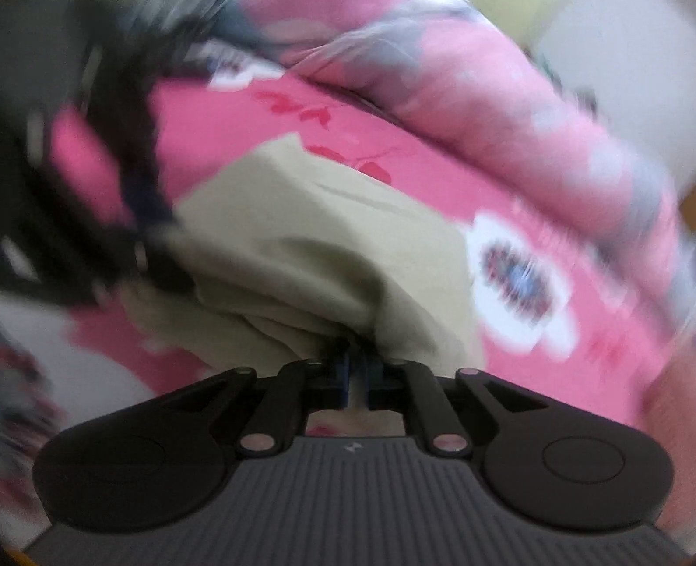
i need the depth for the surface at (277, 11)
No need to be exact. About 45 centimetres from the camera.
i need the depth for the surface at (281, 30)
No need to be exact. About 48 centimetres from the camera.
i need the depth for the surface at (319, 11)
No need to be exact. About 45 centimetres from the camera.
